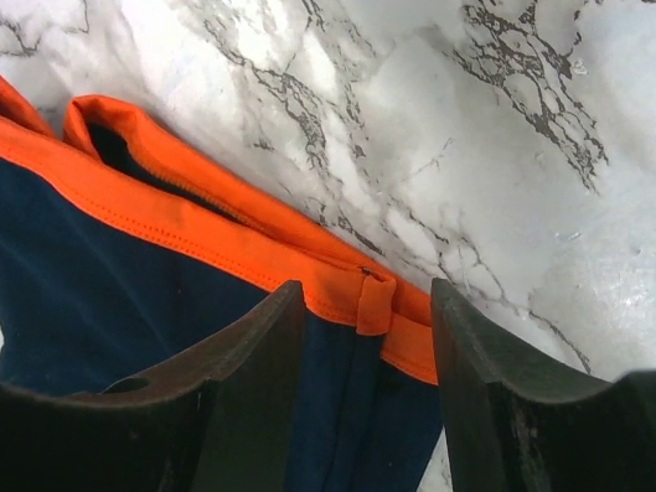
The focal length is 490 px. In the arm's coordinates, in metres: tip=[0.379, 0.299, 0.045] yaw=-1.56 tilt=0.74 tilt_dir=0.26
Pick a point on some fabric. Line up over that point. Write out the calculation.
Fabric: pixel (129, 248)
Spot straight below the gripper: (378, 276)
Error right in the image: about -0.092 m
Error up in the image: about 0.008 m
Image right, in the arm's axes = (cos(yaw), sin(yaw)) = (cos(-1.56), sin(-1.56)) = (0.011, -1.000)
Image up, in the arm's axes = (-sin(yaw), cos(yaw)) = (1.000, 0.011)
Move = error right * image right + error up * image up = -0.092 * (0.011, -1.000) + 0.008 * (1.000, 0.011) = (0.007, 0.092) m
New position = tip + move = (0.379, 0.299) + (0.007, 0.092) = (0.386, 0.391) m
Length of the move = sqrt(0.007^2 + 0.092^2) = 0.092 m
Already lined up (within 0.02 m)? 0.092 >= 0.02, so no
